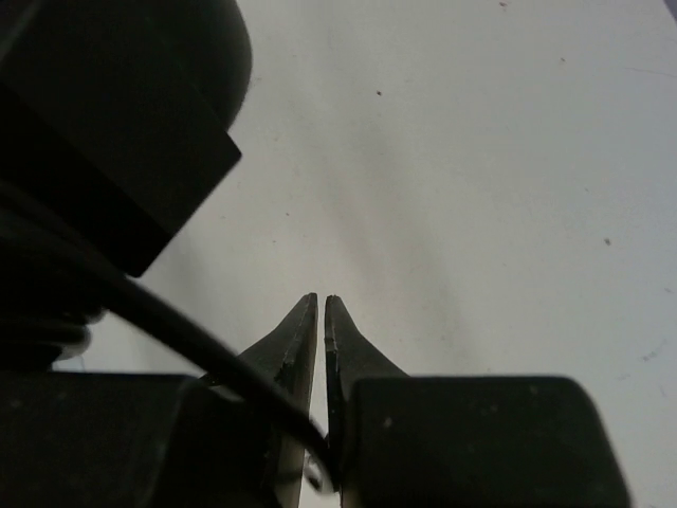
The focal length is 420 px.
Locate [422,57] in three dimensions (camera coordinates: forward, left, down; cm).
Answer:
(43.2, -8.8, -21.3)

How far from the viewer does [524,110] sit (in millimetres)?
430

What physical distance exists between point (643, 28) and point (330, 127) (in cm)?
39.8

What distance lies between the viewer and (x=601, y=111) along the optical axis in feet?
1.448

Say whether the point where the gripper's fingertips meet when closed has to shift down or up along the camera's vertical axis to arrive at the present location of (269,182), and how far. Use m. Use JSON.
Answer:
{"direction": "up", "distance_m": 0.087}

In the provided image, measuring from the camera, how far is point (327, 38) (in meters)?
0.424

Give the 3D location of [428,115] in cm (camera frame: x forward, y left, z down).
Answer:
(41.5, -9.1, -14.5)

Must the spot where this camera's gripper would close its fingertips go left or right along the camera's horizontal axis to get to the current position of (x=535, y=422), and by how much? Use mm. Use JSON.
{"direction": "right", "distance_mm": 22}

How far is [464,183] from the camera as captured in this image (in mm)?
401

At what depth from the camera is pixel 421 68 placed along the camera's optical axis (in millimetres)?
429

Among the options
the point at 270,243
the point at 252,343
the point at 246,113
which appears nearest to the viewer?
the point at 252,343

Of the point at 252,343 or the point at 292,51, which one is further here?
the point at 292,51

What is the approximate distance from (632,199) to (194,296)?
43.7cm

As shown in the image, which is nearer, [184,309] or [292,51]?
[184,309]

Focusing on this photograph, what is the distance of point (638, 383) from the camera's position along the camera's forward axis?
37.0cm

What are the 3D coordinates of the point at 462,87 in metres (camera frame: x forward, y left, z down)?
(0.429, -0.129, -0.180)

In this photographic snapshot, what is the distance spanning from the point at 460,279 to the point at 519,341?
2.95 inches

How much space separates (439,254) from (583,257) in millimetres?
144

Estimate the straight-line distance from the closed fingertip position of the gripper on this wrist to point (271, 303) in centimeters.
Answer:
20.9

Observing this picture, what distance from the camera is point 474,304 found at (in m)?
0.372

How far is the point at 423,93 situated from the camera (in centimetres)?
42.1

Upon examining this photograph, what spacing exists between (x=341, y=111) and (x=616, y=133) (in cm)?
29.5

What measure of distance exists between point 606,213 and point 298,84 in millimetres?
333

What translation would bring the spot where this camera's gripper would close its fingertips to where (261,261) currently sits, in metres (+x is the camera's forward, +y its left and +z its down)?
(0.209, 0.060, -0.015)

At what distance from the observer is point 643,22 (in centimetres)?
48.0

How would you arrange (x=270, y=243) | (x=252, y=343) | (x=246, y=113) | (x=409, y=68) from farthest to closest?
1. (x=409, y=68)
2. (x=246, y=113)
3. (x=270, y=243)
4. (x=252, y=343)

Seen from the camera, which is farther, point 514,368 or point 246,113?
point 246,113
